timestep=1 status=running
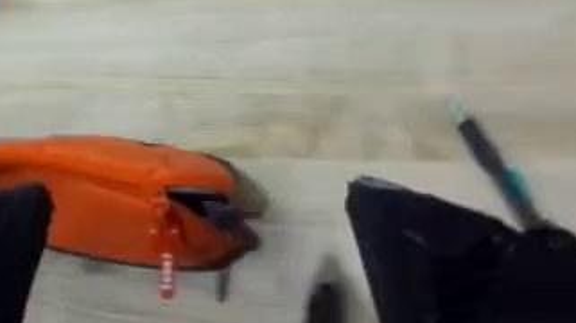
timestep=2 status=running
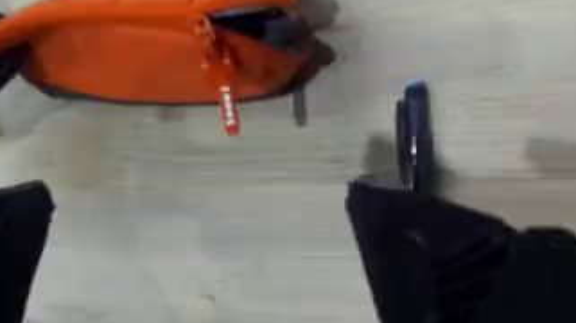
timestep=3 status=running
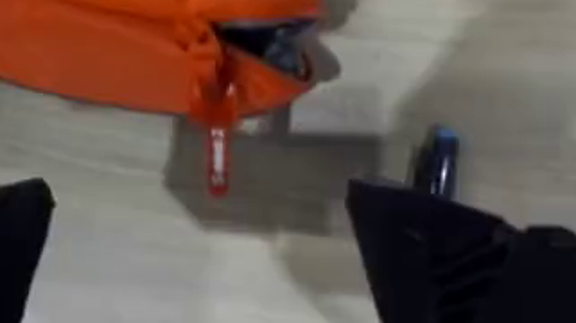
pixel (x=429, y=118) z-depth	11.5 inches
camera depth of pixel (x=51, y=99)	12.6 inches
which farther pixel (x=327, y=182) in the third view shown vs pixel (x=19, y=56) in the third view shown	Pixel (x=327, y=182) in the third view shown
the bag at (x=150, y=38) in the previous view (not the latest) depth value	14.2 inches
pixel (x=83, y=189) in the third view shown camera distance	12.9 inches
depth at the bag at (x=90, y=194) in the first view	15.5 inches
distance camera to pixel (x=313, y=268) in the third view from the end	17.0 inches
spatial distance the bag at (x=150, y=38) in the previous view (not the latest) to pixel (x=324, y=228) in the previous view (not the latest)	6.1 inches
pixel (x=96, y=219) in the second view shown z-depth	19.0 inches
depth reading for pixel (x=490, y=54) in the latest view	11.2 inches
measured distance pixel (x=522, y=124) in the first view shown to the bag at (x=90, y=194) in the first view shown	10.6 inches
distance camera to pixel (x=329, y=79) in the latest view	11.7 inches
